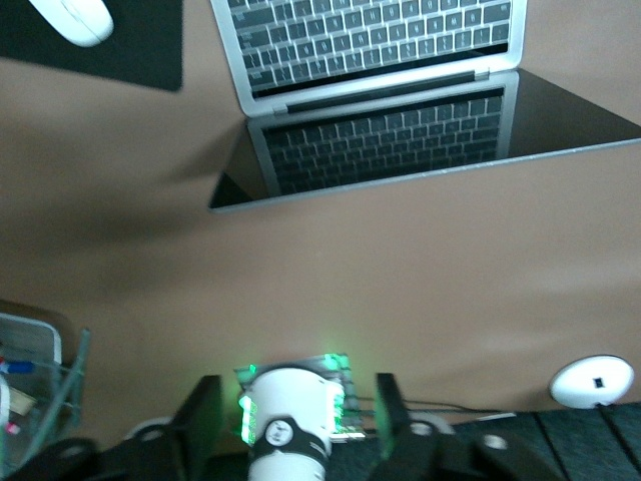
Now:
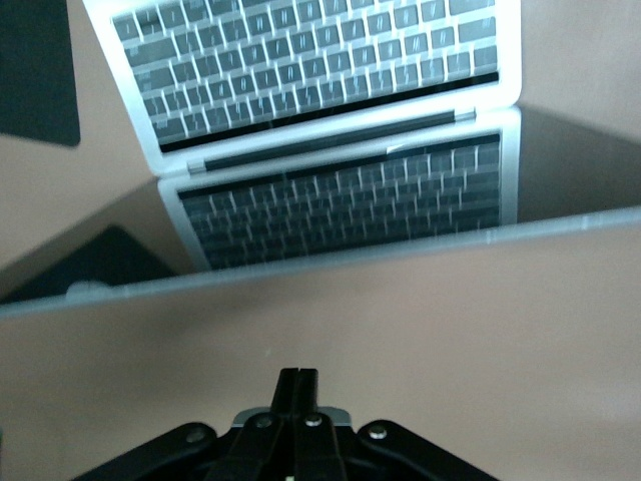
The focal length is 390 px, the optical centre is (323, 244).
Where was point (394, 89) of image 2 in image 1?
[435, 53]
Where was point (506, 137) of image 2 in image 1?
[507, 92]
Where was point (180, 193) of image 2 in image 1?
[264, 131]
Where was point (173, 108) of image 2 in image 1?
[267, 63]
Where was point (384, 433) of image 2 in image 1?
on the gripper
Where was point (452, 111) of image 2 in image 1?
[473, 71]
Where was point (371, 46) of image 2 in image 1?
[421, 21]
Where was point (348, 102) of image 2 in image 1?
[401, 62]
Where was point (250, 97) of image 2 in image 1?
[328, 56]
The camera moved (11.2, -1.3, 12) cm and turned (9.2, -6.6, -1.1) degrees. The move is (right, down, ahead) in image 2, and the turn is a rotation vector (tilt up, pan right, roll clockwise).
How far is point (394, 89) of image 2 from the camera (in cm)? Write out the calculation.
In image 1: (435, 53)
Lens distortion: small
Without the rotation = (435, 53) rotated by (-9.2, 6.6, 1.1) degrees = (480, 122)
Disparity in x = 480 − 394 = 86 px
Pixels from centre = 480 − 323 = 157 px
Depth = (focal length × move right − pixels from centre × move ahead) / disparity = (390 × 11.2 − 157 × 12) / 86 = (4368 − 1884) / 86 = 2484 / 86 = 28.9 cm
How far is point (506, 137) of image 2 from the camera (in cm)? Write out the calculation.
In image 1: (507, 92)
Lens distortion: small
Without the rotation = (507, 92) rotated by (-9.2, 6.6, 1.1) degrees = (557, 157)
Disparity in x = 557 − 506 = 51 px
Pixels from centre = 557 − 323 = 234 px
Depth = (focal length × move right − pixels from centre × move ahead) / disparity = (390 × 11.2 − 234 × 12) / 51 = (4368 − 2808) / 51 = 1560 / 51 = 30.6 cm
